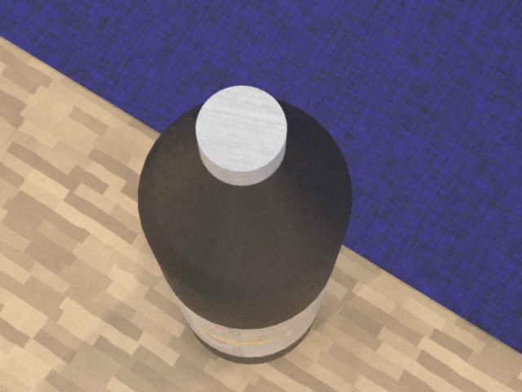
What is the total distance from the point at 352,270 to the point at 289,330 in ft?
0.44

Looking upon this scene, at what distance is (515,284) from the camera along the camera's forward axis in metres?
1.50

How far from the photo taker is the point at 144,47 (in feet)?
5.31

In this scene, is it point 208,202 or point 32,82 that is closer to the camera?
point 208,202

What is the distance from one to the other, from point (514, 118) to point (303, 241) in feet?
4.25

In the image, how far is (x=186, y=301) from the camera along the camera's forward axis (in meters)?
0.43

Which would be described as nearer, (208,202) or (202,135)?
(202,135)

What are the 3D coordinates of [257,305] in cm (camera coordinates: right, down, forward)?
(-0.2, 4.5, 38.7)

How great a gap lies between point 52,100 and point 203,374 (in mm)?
213

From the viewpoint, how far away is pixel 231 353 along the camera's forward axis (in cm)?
55.1

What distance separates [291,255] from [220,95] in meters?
0.08

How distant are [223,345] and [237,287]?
0.547ft

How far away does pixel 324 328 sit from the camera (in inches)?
23.79

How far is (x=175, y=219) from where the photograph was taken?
35.9cm

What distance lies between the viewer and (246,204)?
0.34 metres

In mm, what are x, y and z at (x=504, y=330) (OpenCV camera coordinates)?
(382, 210, 1484)

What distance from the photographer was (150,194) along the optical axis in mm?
374

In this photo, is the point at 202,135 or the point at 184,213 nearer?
the point at 202,135

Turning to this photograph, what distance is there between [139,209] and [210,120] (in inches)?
3.33

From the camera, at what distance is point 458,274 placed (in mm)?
1509

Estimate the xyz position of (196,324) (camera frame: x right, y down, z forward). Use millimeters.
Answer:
(-34, 68, 501)

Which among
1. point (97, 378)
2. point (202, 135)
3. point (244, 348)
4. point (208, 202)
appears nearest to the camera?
point (202, 135)

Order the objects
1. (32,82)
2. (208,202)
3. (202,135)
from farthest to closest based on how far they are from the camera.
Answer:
(32,82) > (208,202) > (202,135)
